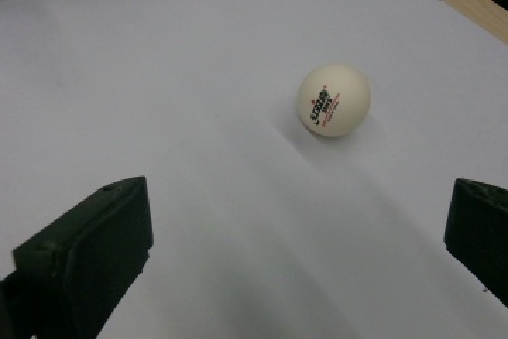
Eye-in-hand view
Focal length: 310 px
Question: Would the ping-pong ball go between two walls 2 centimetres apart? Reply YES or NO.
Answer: NO

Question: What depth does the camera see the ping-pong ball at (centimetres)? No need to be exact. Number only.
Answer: 15

